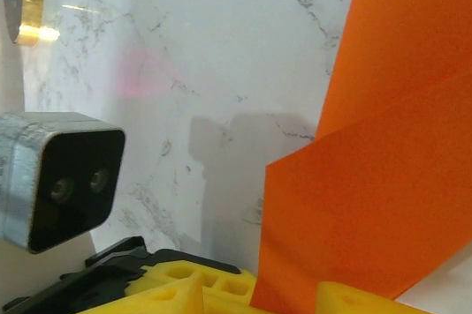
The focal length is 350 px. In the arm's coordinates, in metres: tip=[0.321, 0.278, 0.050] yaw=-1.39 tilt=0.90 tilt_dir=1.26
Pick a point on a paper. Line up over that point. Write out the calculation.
Paper: pixel (399, 170)
Spot straight below the gripper: (311, 278)
Gap right in the image ≈ 0.025 m
Gap up in the image ≈ 0.034 m
Image right, in the arm's axes = (cos(yaw), sin(yaw)) = (cos(-1.39), sin(-1.39)) = (0.180, -0.984)
Image up, in the arm's axes = (-sin(yaw), cos(yaw)) = (0.984, 0.180)
Move = gap right × image right + gap up × image up = 0.025 × (0.180, -0.984) + 0.034 × (0.984, 0.180) = (0.038, -0.018) m
New position = tip + move = (0.321, 0.278) + (0.038, -0.018) = (0.359, 0.260) m
Distance to move = √(0.038² + (-0.018)²) = 0.042 m
Already lined up (within 0.02 m)? 0.042 ≥ 0.02, so no
